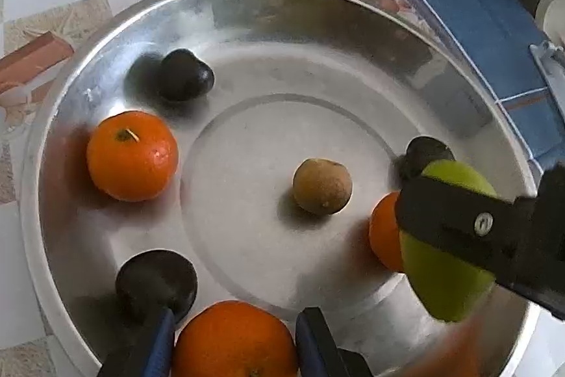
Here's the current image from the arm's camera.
Which is larger in real life: the brown fruit near <322, 186> or the orange near <236, 365>?
orange
From the brown fruit near <322, 186>, in which camera directions and by how much does the orange near <236, 365> lie? Left/right, up/down, forward/back please. Use cm. Use signs: + is right and up and forward.
(-4, -5, -5)
Relative to where the green fruit near <449, 286> is in the frame, is the orange near <236, 365> up or down?
down
